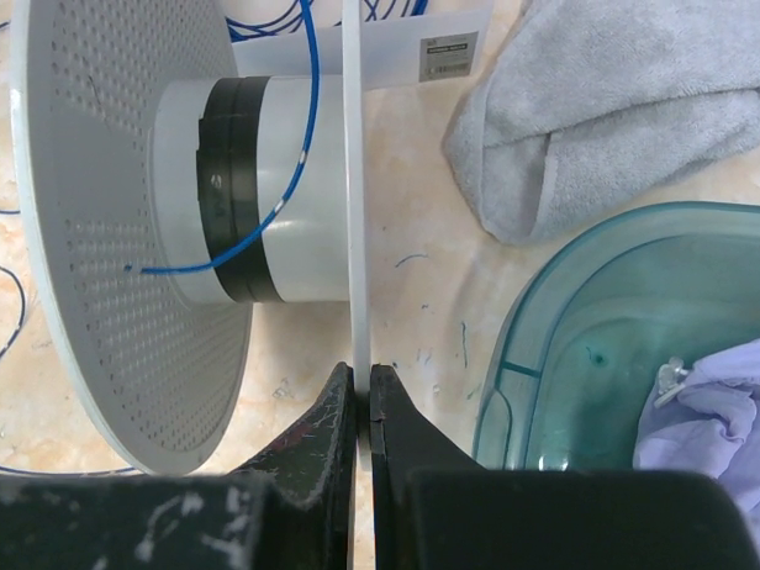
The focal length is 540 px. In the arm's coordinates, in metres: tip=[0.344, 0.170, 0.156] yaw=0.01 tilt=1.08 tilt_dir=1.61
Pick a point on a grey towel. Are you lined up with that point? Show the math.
Grey towel: at (636, 89)
Where the gripper would land, going straight down: (386, 392)
Gap right in the picture: about 0.123 m
Gap up in the picture: about 0.146 m
Picture right, in the arm's axes = (cos(yaw), sin(yaw)) = (cos(0.01), sin(0.01)) = (1.000, 0.010)
Picture up, in the arm's axes = (-sin(yaw), cos(yaw)) = (-0.010, 1.000)
Move = gap right * picture right + gap up * picture up = 0.123 * (1.000, 0.010) + 0.146 * (-0.010, 1.000) = (0.122, 0.147) m
Target = tip + move = (0.344, 0.170) + (0.122, 0.147) = (0.466, 0.317) m
Length of the move = sqrt(0.122^2 + 0.147^2) = 0.191 m
Lined up (within 0.02 m)? 0.191 >= 0.02, so no
